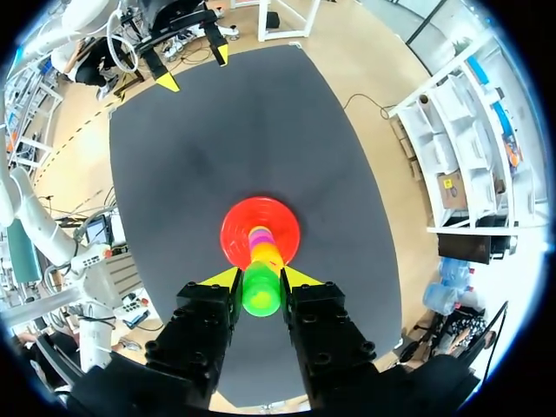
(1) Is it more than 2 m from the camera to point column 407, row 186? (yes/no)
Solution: No
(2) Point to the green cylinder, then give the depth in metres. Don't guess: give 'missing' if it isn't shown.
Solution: column 261, row 292, 0.102 m
